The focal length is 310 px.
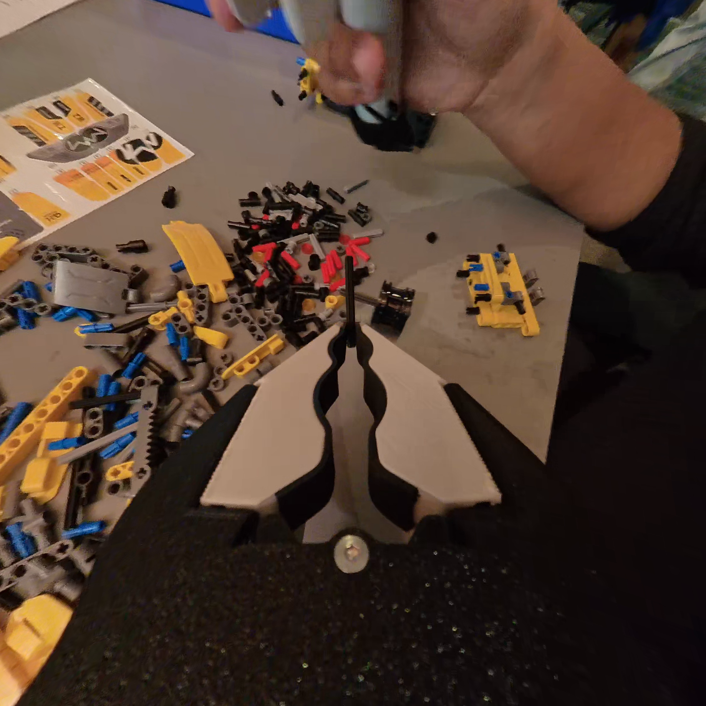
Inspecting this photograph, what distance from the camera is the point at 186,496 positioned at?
0.064 m

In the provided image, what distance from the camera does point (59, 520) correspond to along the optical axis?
14.2 cm

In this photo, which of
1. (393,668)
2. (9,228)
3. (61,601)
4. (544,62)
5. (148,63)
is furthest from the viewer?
(148,63)

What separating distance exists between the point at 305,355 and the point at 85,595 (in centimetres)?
7.6

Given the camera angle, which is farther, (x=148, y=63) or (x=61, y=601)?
(x=148, y=63)

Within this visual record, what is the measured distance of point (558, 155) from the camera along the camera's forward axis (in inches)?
8.70

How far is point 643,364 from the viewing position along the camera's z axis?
0.256 m

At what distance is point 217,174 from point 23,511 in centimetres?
24.1

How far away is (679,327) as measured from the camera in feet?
1.137

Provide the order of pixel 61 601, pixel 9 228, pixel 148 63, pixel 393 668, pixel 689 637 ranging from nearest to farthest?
1. pixel 393 668
2. pixel 61 601
3. pixel 689 637
4. pixel 9 228
5. pixel 148 63

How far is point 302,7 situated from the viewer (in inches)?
4.23

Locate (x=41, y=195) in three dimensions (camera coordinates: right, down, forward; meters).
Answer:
(-0.215, -0.108, 0.217)

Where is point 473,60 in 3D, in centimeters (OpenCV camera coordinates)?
(6.4, -15.5, 16.7)

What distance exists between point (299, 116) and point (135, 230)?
0.183 meters

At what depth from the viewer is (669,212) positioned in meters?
0.240

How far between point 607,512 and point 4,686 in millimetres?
297

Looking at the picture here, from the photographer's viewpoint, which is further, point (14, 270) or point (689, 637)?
point (14, 270)

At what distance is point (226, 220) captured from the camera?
0.229 meters

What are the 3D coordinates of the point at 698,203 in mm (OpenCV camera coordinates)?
(259, -111, 233)

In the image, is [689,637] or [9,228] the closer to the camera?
[689,637]

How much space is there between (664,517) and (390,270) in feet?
0.723

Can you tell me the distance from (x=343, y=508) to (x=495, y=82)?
0.838 ft

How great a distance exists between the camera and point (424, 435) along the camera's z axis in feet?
0.258
